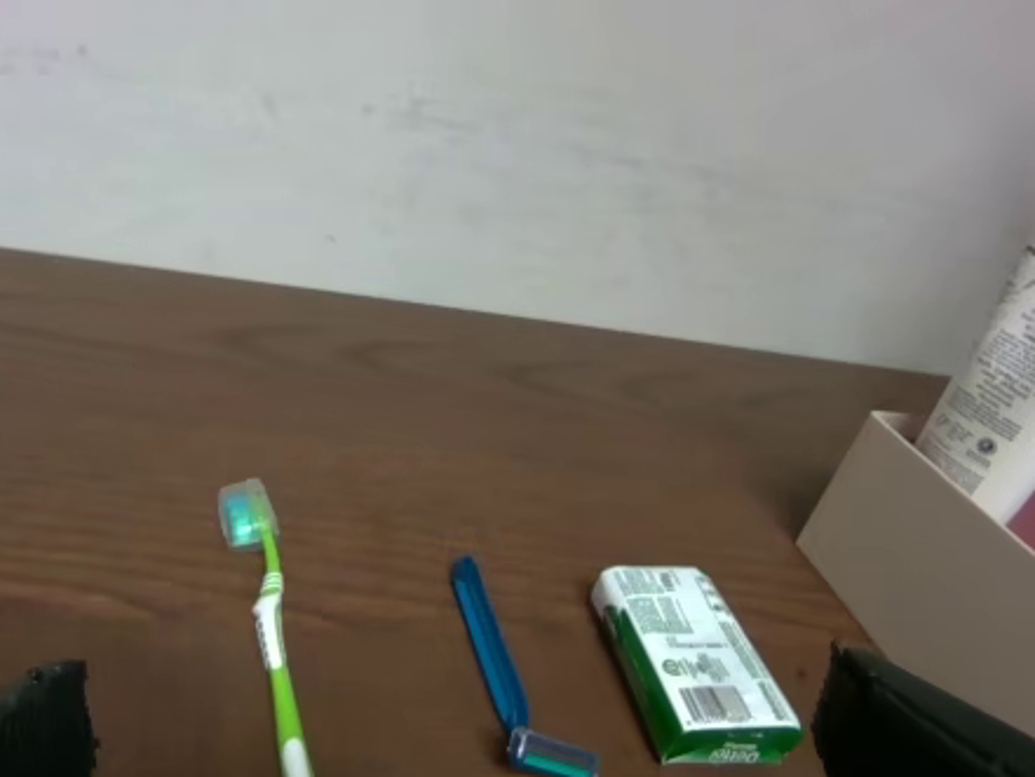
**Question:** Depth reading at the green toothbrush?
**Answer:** 345 millimeters

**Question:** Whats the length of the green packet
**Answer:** 84 millimeters

